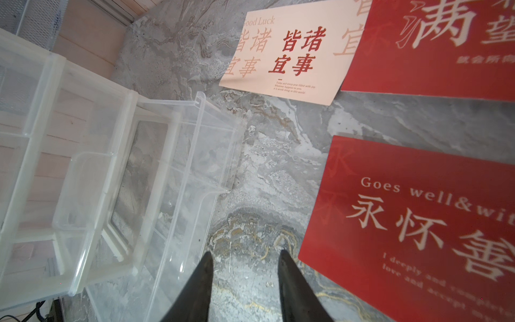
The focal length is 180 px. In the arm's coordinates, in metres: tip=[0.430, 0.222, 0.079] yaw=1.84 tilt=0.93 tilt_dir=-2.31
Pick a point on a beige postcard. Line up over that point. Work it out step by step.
Beige postcard: at (292, 50)
Spot straight below the gripper: (295, 245)
Error right in the picture: about 0.013 m
Error up in the picture: about 0.170 m
Picture right, in the arm's axes = (cos(yaw), sin(yaw)) = (cos(1.84), sin(1.84)) = (-0.266, 0.964)
Picture up, in the arm's axes = (-sin(yaw), cos(yaw)) = (-0.964, -0.266)
Move = error right * picture right + error up * picture up = 0.013 * (-0.266, 0.964) + 0.170 * (-0.964, -0.266) = (-0.167, -0.033) m
Target = tip + move = (0.430, 0.222) + (-0.167, -0.033) = (0.263, 0.189) m
Length of the move = sqrt((-0.167)^2 + (-0.033)^2) = 0.170 m
Lined up before the move (within 0.02 m)? 0.170 >= 0.02, so no
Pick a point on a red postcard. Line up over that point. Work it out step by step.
Red postcard: at (432, 47)
Spot straight below the gripper: (295, 245)
Error right in the picture: about 0.103 m
Error up in the picture: about 0.118 m
Picture right, in the arm's axes = (cos(yaw), sin(yaw)) = (cos(1.84), sin(1.84)) = (-0.266, 0.964)
Picture up, in the arm's axes = (-sin(yaw), cos(yaw)) = (-0.964, -0.266)
Move = error right * picture right + error up * picture up = 0.103 * (-0.266, 0.964) + 0.118 * (-0.964, -0.266) = (-0.141, 0.068) m
Target = tip + move = (0.430, 0.222) + (-0.141, 0.068) = (0.289, 0.290) m
Length of the move = sqrt((-0.141)^2 + 0.068^2) = 0.157 m
Lined up before the move (within 0.02 m)? 0.157 >= 0.02, so no
